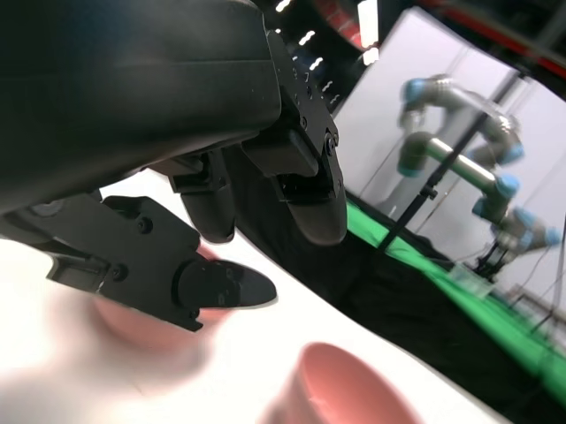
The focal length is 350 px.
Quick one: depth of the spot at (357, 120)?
197.4 centimeters
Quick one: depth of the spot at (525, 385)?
82.3 centimeters
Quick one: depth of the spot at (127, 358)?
23.6 centimeters
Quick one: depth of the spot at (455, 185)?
159.9 centimeters
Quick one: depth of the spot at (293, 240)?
92.3 centimeters
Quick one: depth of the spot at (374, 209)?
132.0 centimeters
